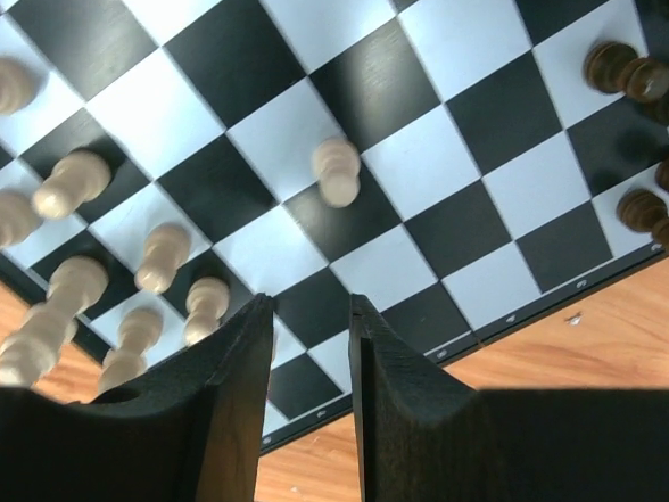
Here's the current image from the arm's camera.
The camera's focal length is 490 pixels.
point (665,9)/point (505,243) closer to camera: point (665,9)
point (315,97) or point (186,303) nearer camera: point (315,97)
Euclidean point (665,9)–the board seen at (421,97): 3.1 inches
